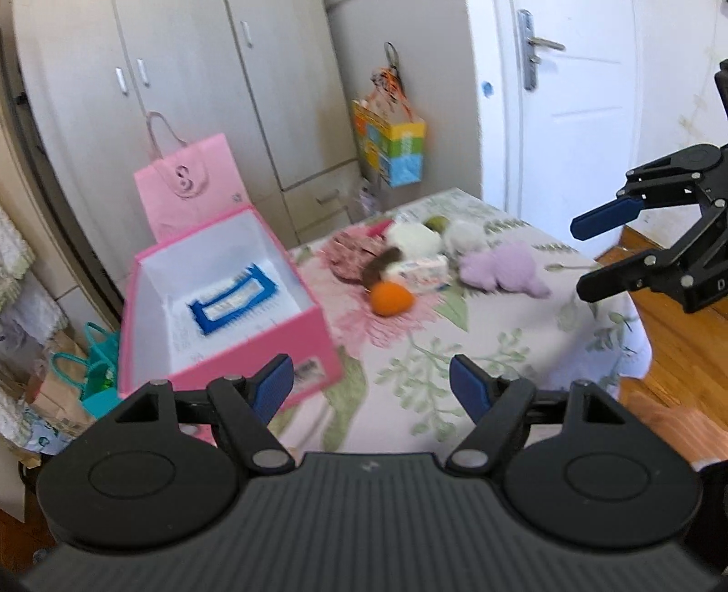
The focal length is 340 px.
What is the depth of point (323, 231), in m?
1.378
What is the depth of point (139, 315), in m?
0.353
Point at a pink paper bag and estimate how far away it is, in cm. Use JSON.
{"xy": [191, 181], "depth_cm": 87.6}
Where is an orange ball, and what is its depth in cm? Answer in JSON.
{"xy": [391, 298], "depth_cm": 39.7}
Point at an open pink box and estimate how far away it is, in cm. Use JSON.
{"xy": [261, 343], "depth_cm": 26.7}
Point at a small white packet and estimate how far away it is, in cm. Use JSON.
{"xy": [420, 270], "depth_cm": 41.5}
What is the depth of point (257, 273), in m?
0.488
